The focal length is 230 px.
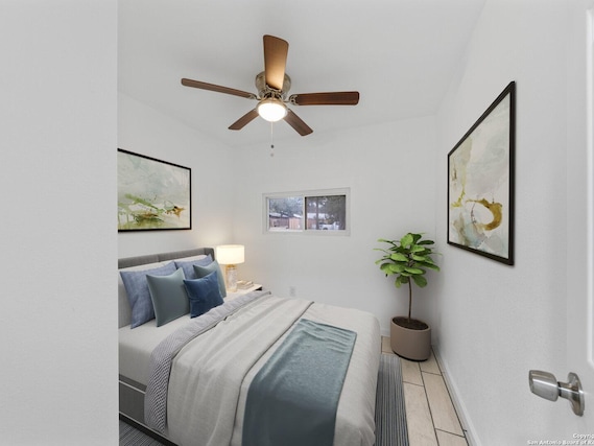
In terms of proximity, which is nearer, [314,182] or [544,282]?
[544,282]

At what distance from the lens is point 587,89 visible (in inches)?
21.8

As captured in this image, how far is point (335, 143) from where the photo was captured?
3143mm

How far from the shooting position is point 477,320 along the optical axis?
5.04 feet

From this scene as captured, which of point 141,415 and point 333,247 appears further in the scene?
point 333,247

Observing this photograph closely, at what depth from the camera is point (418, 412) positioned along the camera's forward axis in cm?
181

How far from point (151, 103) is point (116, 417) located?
2701 millimetres

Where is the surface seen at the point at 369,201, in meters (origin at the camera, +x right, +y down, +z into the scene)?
(0.89, -0.28, 3.03)

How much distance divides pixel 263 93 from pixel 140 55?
36.8 inches

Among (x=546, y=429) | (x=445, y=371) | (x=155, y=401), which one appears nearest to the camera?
(x=546, y=429)

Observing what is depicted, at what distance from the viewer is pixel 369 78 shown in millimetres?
2048

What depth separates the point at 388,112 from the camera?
2.69 meters

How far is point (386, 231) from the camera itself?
116 inches

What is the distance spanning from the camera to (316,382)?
1.25m

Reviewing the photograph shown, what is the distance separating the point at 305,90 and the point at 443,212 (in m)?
1.76

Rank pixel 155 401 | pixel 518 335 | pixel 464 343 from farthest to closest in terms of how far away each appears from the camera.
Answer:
pixel 464 343
pixel 155 401
pixel 518 335

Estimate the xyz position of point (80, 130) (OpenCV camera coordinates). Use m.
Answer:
(-0.48, -0.21, 0.49)

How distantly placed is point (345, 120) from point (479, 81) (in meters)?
1.49

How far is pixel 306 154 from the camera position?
10.8 feet

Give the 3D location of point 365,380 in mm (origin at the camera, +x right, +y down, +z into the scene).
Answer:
(376, 881, 1340)

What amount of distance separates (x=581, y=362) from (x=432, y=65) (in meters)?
2.07

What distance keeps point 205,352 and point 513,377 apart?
62.6 inches
